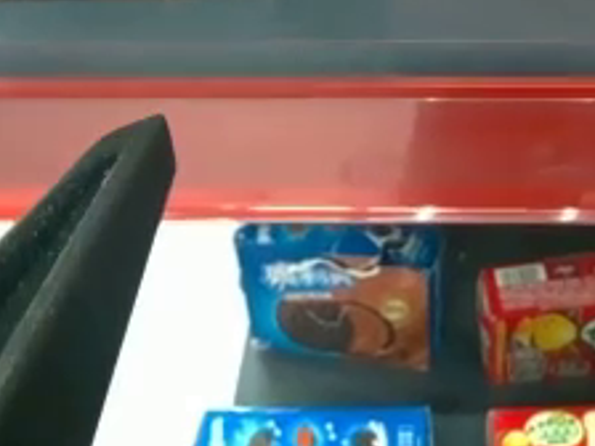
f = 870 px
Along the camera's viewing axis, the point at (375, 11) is 27.0cm out.
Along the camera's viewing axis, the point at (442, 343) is 63.6cm out.
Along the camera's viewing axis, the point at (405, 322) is 61.5cm out.
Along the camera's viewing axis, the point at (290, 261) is 60.9cm out.
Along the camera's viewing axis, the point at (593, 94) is 24.1cm out.
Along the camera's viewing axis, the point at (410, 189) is 26.5cm out.
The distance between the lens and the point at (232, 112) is 26.4cm.
